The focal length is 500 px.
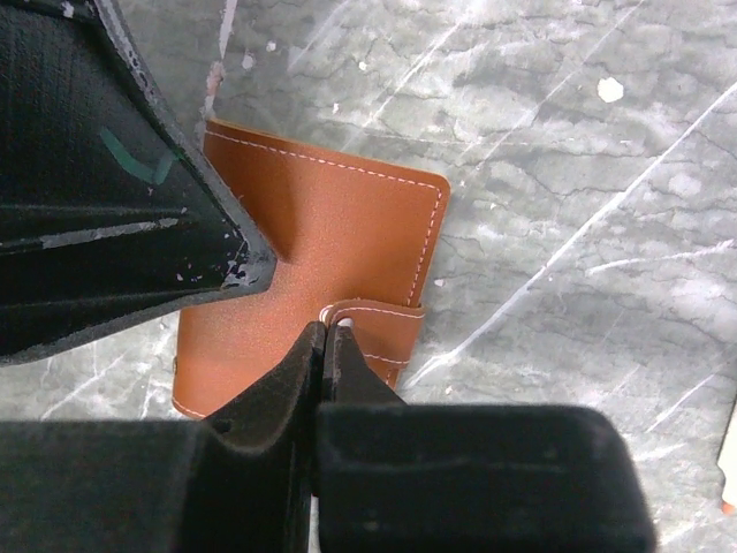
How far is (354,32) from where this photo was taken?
5.95 inches

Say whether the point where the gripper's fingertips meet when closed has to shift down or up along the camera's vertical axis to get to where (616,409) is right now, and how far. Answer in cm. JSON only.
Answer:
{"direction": "down", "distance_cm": 3.2}

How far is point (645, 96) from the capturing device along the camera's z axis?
6.07 inches

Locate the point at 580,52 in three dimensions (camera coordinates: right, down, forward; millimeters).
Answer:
(64, -67, 151)

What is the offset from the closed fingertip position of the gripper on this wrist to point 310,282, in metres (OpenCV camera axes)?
(-0.007, -0.016, 0.012)

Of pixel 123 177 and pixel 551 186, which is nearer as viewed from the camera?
pixel 123 177

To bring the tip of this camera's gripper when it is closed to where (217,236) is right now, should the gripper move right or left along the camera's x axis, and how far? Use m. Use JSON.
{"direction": "left", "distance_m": 0.026}

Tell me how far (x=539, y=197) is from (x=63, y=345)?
0.142 meters

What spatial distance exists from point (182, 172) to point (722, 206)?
16.6 cm

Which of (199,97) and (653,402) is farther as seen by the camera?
(653,402)

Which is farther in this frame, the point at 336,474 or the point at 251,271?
the point at 251,271

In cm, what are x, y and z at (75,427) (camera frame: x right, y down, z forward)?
(-2.0, 1.0, 3.3)

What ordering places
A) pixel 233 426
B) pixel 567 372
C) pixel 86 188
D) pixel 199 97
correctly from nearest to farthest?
pixel 233 426, pixel 86 188, pixel 199 97, pixel 567 372

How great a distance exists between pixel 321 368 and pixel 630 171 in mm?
119

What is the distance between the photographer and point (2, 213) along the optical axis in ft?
0.278

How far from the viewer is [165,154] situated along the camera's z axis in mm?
104

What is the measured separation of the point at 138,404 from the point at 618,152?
0.200 m

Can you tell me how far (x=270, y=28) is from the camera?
0.151m

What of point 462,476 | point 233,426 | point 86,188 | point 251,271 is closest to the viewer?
point 462,476

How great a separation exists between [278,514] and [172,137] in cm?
7.6

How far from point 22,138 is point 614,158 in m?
0.159

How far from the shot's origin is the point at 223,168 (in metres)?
0.150

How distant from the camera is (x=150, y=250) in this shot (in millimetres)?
112

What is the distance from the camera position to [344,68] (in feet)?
0.507

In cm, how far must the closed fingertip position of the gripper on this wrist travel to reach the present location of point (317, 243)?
3.0

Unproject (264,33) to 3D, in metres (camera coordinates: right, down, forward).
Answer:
(-0.032, -0.075, 0.152)

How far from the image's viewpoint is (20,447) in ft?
0.104
